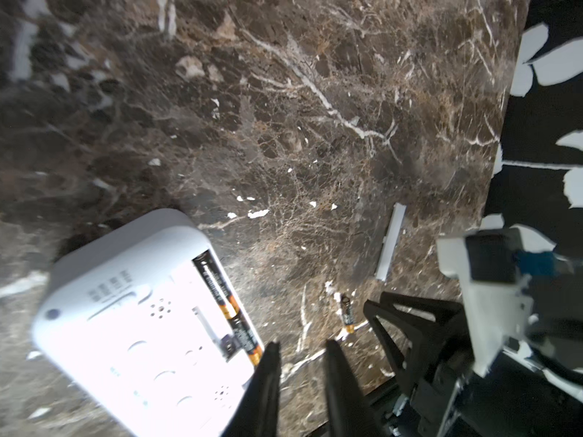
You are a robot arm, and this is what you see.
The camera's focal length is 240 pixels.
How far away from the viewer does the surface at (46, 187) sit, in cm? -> About 13 centimeters
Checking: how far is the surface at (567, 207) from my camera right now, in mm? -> About 473 millimeters
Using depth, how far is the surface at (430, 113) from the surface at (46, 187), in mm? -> About 387 millimeters
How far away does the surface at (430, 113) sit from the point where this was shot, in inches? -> About 13 inches
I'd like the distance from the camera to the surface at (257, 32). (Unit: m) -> About 0.17 meters
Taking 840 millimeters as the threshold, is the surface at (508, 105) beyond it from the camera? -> No
